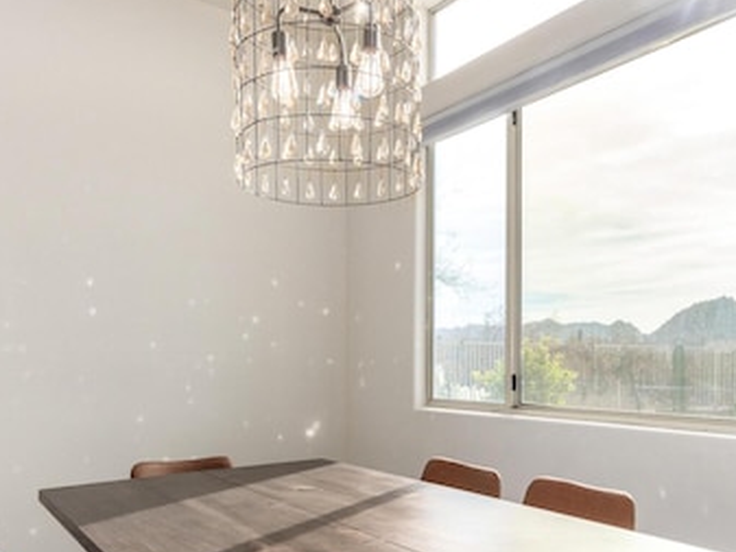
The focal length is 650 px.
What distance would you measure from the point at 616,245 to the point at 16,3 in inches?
119

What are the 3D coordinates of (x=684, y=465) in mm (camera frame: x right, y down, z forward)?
(1146, 686, 2213)

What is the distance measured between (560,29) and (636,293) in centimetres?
117

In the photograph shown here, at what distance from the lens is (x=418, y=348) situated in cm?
374

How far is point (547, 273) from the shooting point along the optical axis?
3.08 meters

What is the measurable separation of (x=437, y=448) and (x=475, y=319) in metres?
0.73

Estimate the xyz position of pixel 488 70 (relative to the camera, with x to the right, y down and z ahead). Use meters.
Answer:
(0.59, -0.97, 3.21)

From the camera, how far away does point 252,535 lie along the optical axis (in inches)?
63.5

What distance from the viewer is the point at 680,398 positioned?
94.5 inches

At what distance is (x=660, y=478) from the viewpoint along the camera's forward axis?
2.28 m

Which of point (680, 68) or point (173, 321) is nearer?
point (680, 68)

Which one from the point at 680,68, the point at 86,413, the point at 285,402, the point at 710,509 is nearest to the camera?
the point at 710,509

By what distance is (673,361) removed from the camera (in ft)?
8.02

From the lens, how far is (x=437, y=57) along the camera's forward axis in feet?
12.9

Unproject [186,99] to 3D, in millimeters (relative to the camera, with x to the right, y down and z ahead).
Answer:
(-989, -959, 3806)

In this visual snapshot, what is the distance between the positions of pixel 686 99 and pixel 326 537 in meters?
2.10

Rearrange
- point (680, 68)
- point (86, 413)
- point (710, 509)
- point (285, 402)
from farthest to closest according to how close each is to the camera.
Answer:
point (285, 402), point (86, 413), point (680, 68), point (710, 509)

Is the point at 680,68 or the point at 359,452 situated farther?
the point at 359,452

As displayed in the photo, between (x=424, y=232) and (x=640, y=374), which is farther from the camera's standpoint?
(x=424, y=232)

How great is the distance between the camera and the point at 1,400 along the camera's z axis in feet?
10.2

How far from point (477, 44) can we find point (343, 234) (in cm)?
143

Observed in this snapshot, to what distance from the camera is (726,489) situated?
6.81 feet

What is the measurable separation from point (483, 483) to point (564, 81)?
5.80 feet
